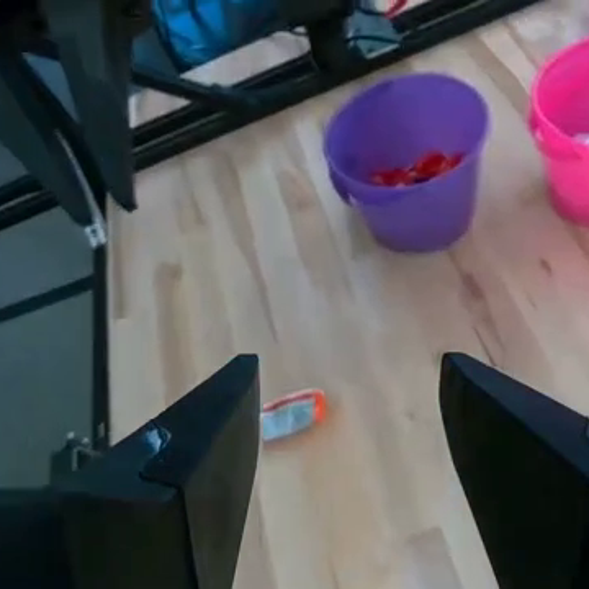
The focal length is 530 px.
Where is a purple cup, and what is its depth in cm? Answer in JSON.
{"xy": [411, 161], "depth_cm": 56.0}
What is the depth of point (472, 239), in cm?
52.2
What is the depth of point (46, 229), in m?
2.175
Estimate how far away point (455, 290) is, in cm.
49.8
